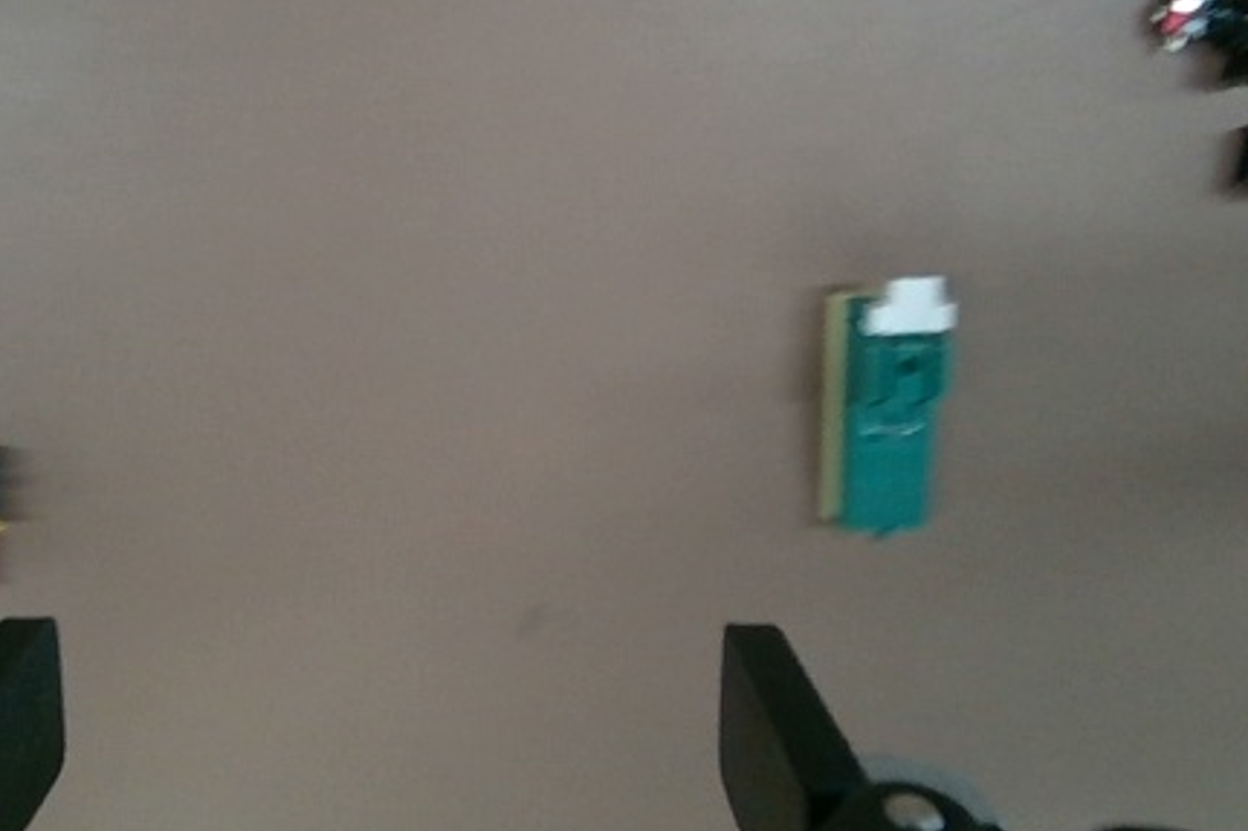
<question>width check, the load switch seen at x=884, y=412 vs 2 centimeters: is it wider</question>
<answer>yes</answer>
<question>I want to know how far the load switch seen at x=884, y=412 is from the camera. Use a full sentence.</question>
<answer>The z-distance from the camera to the load switch seen at x=884, y=412 is 55.9 centimeters.</answer>
